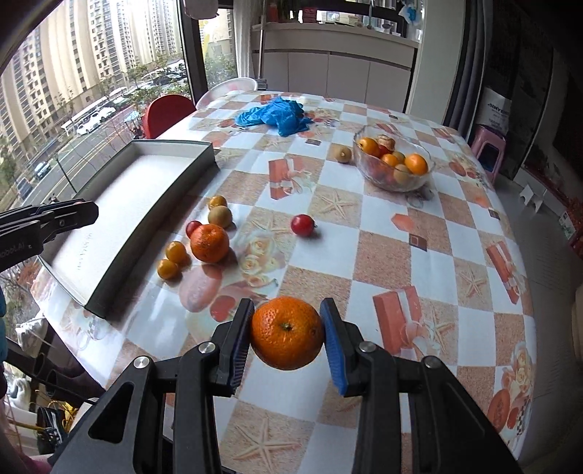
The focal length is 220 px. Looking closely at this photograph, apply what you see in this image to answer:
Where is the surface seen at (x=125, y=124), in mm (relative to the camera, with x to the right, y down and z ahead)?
(-2446, -1904, 2360)

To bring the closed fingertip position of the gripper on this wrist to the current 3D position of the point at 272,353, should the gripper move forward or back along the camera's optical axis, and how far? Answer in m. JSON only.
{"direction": "back", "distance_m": 0.039}

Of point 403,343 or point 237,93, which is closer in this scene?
point 403,343

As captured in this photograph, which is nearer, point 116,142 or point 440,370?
point 440,370

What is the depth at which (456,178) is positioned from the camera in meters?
0.312

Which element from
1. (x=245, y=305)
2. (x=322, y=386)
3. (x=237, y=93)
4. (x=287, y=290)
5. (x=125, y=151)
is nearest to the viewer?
(x=245, y=305)

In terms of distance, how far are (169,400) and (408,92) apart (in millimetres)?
1783

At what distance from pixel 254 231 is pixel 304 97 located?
509 mm

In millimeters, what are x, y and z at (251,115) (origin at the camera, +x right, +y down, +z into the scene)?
(-74, -287, 415)

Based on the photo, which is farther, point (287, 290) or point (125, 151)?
point (125, 151)

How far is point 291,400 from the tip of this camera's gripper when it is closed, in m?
0.081

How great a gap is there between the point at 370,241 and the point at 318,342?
164 mm

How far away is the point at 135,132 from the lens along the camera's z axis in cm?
244.7

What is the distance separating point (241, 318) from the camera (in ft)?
0.317

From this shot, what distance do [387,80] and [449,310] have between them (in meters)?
1.573

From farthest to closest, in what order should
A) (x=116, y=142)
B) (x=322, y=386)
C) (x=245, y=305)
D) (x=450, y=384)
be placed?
(x=116, y=142), (x=322, y=386), (x=245, y=305), (x=450, y=384)

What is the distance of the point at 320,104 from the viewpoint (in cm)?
49.5

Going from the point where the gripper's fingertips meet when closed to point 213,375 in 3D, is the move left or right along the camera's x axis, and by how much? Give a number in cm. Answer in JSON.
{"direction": "left", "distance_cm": 2.6}

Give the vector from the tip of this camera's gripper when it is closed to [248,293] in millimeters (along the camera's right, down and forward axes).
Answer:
(-35, 4, 70)

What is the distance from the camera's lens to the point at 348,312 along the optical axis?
18.6 centimetres

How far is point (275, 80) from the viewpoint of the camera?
4.273 ft

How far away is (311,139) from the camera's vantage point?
367mm

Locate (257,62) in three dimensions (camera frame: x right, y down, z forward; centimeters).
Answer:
(-20.9, -134.5, 119.6)

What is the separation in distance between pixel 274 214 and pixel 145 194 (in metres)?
0.206

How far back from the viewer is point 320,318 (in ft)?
0.336

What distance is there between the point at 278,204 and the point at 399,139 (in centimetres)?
22.8

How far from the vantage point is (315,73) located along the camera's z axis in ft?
3.937
